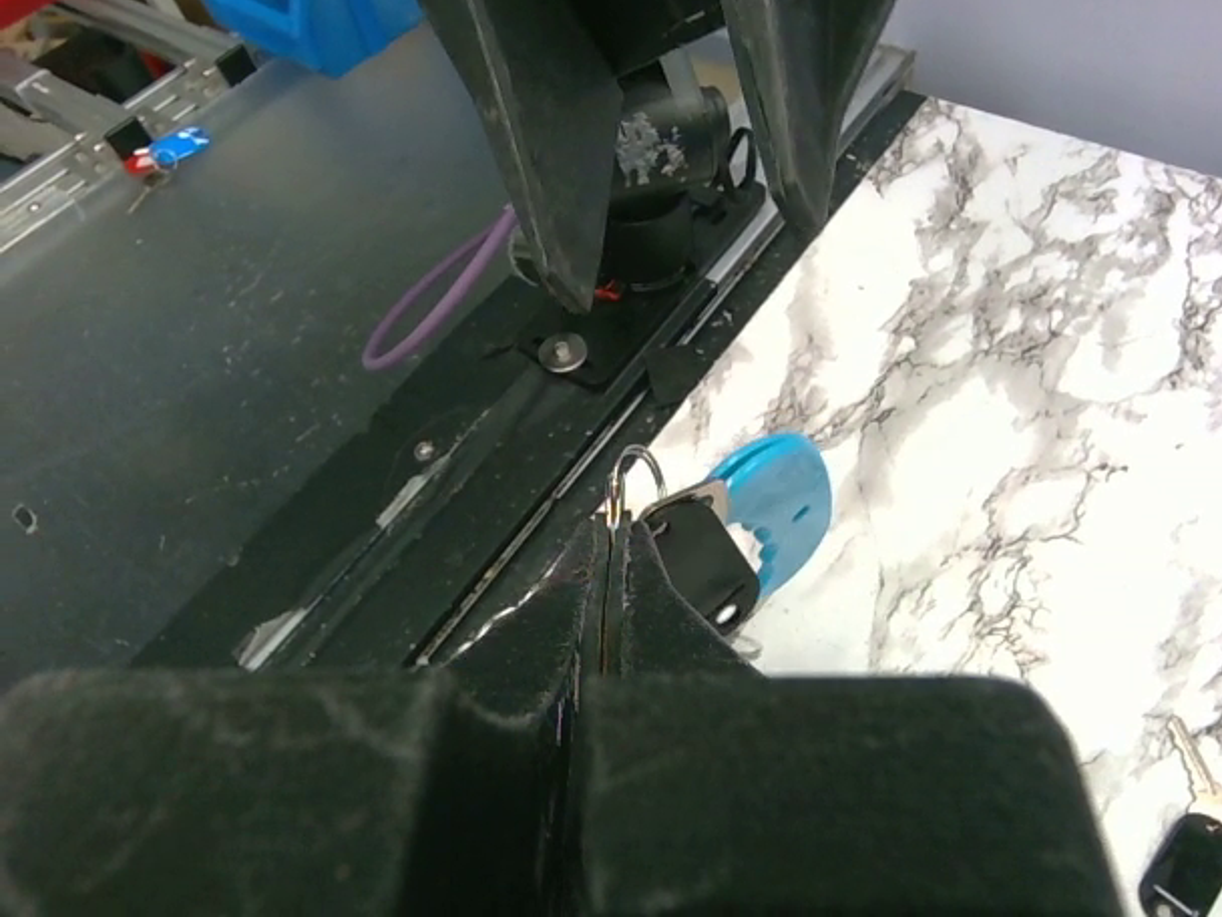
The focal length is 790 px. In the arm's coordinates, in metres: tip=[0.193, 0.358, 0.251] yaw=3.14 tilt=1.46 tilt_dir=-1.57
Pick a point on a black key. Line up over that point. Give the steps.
Black key: at (1180, 885)
Spot straight below the gripper: (681, 783)
Offset right in the picture ≈ 0.193 m
Offset up in the picture ≈ -0.045 m
Picture right, in the arm's axes = (cos(yaw), sin(yaw)) = (cos(3.14), sin(3.14)) = (-1.000, 0.002)
Picture up, in the arm's axes = (-sin(yaw), cos(yaw)) = (-0.002, -1.000)
Move = offset right · picture right + offset up · picture up = 0.193 · (-1.000, 0.002) + (-0.045) · (-0.002, -1.000) = (-0.193, 0.045) m
New position = tip + move = (0.193, 0.358) + (-0.193, 0.045) = (0.000, 0.403) m
Length of the move = √((-0.193)² + 0.045²) = 0.198 m
Lined up to begin with (within 0.02 m)? 0.198 ≥ 0.02, so no
